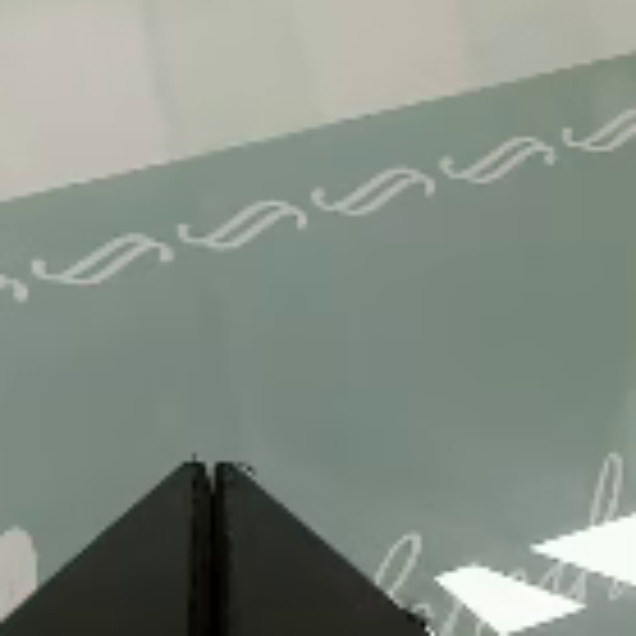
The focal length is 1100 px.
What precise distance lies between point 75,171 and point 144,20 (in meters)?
0.038

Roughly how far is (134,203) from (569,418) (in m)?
0.137

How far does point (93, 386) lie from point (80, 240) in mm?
35

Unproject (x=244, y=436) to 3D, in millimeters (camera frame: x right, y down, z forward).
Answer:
(-18, 30, 277)

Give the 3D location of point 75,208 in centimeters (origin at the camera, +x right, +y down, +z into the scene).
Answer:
(-5.6, -2.5, 25.1)

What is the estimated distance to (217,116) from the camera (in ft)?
0.854

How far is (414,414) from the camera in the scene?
294mm

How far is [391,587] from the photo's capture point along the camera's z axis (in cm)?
30.0

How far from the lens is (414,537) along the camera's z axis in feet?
0.985

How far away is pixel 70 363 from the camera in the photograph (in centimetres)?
25.7

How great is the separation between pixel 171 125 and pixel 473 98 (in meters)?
0.080

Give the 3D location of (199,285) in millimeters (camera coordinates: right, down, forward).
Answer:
(-29, -8, 266)

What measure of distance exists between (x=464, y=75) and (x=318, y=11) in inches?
1.68

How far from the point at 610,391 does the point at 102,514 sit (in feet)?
0.479

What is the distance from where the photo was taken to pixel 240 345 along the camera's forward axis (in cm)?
27.2

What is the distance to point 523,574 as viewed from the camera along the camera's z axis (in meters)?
0.315

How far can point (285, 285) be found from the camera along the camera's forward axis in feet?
0.899

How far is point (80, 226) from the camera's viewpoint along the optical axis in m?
0.252
